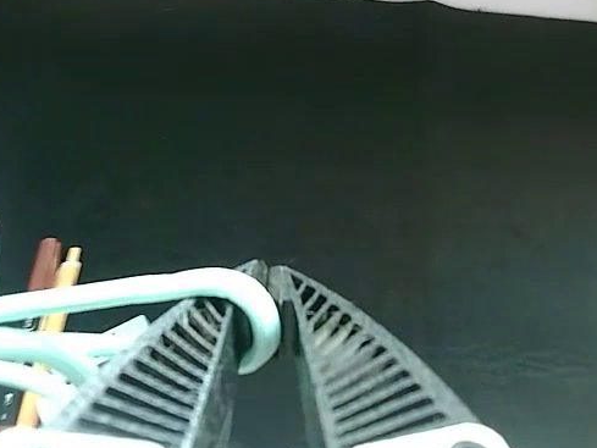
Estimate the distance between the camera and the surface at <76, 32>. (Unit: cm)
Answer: approx. 48.5 centimeters
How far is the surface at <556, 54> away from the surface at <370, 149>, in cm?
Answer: approx. 21.1 centimeters
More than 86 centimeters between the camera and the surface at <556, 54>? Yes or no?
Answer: no
